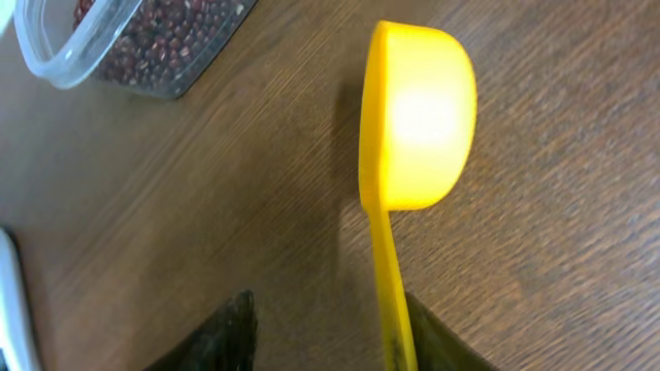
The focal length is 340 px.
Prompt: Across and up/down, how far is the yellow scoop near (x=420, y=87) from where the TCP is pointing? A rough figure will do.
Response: Right by 3 centimeters, up by 6 centimeters

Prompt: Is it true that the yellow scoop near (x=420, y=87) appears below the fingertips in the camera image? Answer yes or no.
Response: No

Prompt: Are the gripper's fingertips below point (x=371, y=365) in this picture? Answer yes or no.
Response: No

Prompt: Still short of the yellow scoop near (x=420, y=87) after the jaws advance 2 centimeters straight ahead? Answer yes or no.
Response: Yes

